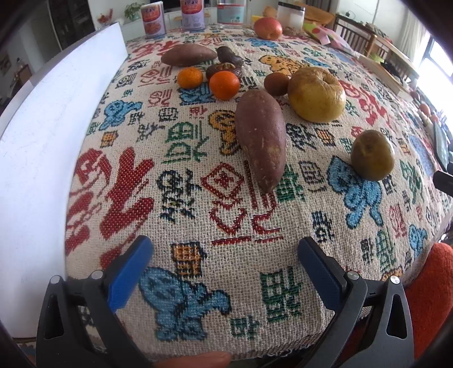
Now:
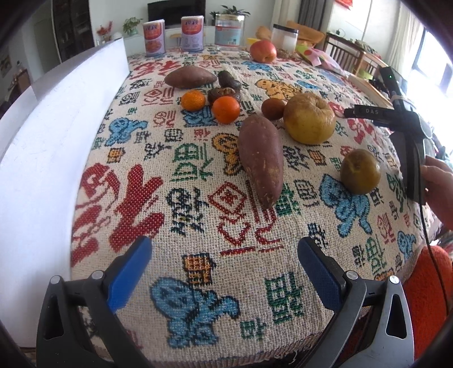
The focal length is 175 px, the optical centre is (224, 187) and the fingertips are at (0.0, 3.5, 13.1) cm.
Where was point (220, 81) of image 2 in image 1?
[219, 57]
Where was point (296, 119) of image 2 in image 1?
[300, 93]
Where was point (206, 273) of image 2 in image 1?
[195, 263]
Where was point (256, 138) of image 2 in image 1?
[253, 113]
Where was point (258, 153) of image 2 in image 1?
[256, 130]
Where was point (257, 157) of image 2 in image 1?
[255, 134]
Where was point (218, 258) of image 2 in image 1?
[209, 247]
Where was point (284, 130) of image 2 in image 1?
[289, 106]
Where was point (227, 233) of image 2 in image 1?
[220, 221]
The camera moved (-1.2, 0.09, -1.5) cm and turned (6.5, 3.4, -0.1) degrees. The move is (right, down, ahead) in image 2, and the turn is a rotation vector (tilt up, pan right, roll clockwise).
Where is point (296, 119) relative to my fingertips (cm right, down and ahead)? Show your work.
Match in image 1: (300, 93)
Lens distortion: too large to triangulate
Estimated depth: about 16.4 cm
Right of the camera: about 7.6 cm
Down from the camera: about -7.2 cm
Offset = (right, down, depth) - fingertips = (7.6, -7.2, 16.4) - (0.0, 3.5, 13.1) = (7.6, -10.7, 3.3) cm
Is that point where the fingertips would close? no
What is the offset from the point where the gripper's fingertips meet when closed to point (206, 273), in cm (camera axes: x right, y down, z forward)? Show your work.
Match in image 1: (195, 263)
Lens distortion: small
With the camera's turn undone = (195, 263) rotated by (-6.5, -3.4, 0.1) degrees = (182, 289)
Disparity in x = 182 - 206 = -24 px
Pixels from centre = 182 - 224 = -42 px
Depth = (focal length * move right - pixels from centre * move ahead) / disparity = (175 * (-1.2) - (-42) * (-1.5)) / (-24) = (-210 - 63) / (-24) = -273 / (-24) = 11.4 cm
Right of the camera: about -1.3 cm
Down from the camera: about 6.1 cm
Offset = (right, down, depth) - fingertips = (-1.3, 6.1, 11.4) - (0.0, 3.5, 13.1) = (-1.3, 2.6, -1.7) cm
Is that point where the fingertips would close? no
